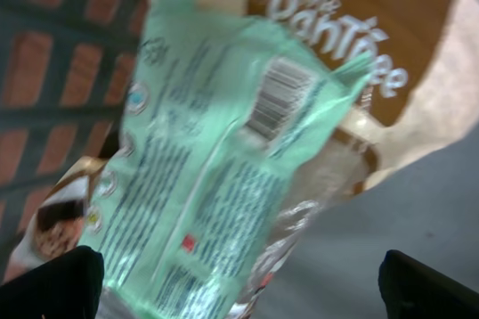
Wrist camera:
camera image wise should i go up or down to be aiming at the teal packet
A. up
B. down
A.
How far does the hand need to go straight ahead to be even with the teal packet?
1 in.
